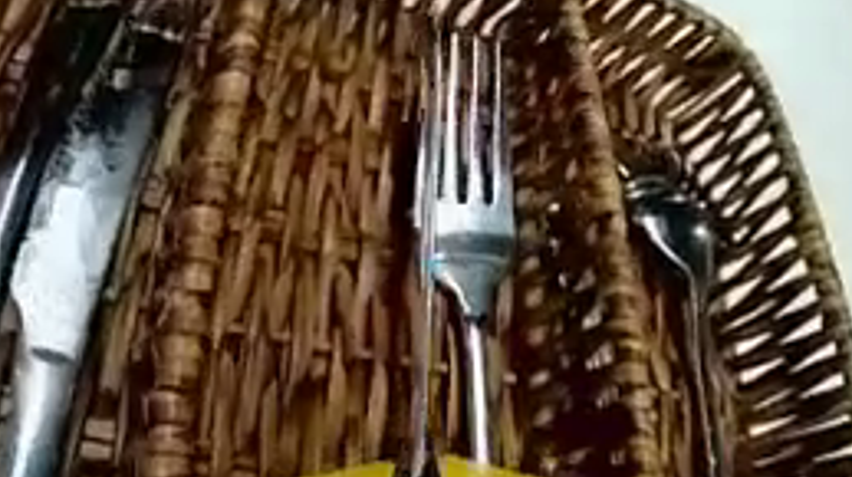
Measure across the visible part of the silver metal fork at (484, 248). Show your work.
True span ≈ 2.0 cm
Opposite edges: (432, 248), (514, 248)
Span in the image = 514 - 432 = 82 px
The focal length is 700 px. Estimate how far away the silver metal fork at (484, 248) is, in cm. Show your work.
Distance = focal length * true span / span in the image = 700 * 2.0 / 82 = 17.1 cm
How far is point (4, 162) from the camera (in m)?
0.132
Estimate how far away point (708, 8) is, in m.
0.346
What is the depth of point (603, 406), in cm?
12.8
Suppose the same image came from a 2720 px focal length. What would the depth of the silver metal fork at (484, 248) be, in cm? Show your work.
Distance = focal length * true span / span in the image = 2720 * 2.0 / 82 = 66.3 cm
